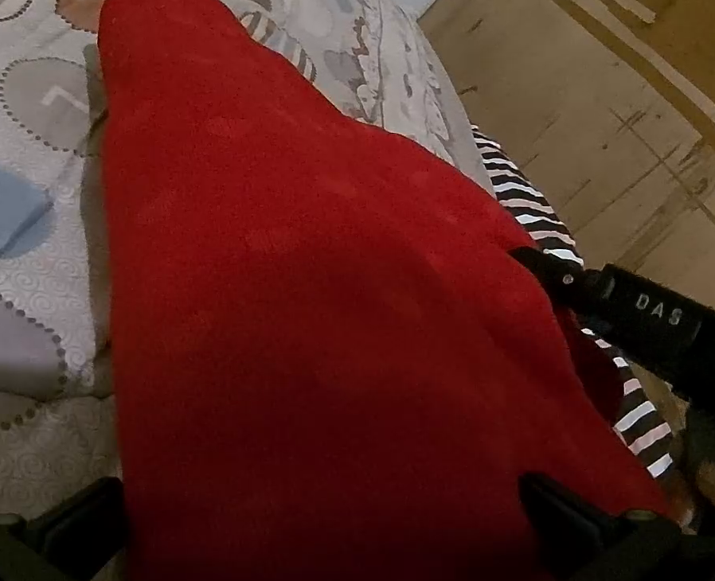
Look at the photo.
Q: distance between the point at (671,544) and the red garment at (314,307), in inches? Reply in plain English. The distance of the point at (671,544) from the red garment at (314,307) is about 3.8 inches.
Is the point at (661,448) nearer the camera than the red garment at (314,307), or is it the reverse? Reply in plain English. Between the point at (661,448) and the red garment at (314,307), the lens is nearest to the red garment at (314,307).
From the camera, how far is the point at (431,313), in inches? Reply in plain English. The distance between the camera and the point at (431,313) comes out to 6.3 inches.
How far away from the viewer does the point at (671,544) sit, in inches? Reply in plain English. The depth of the point at (671,544) is 3.3 inches.
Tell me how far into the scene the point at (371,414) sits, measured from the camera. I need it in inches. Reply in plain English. The z-distance from the camera to the point at (371,414) is 5.1 inches.
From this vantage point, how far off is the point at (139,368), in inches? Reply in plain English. The distance from the camera to the point at (139,368) is 5.4 inches.
